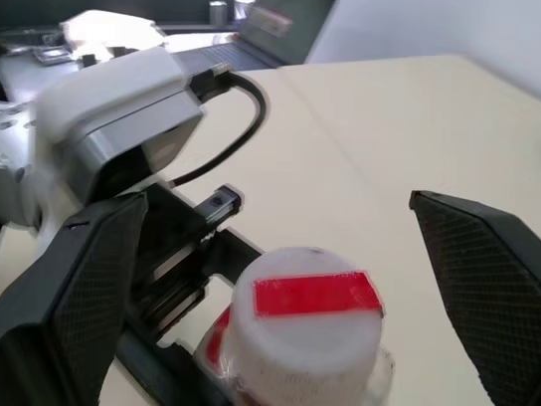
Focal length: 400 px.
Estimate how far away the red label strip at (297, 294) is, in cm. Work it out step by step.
Real span ~ 3.2 cm
Opposite edges: (253, 297), (375, 291)
Span in pixels = sqrt((375 - 253)**2 + (297 - 291)**2) = 122 px
Distance = focal length * real span / span in pixels = 400 * 3.2 / 122 = 10.5 cm
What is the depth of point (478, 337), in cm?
7.5
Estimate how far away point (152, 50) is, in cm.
12.7
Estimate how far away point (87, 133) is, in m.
0.110
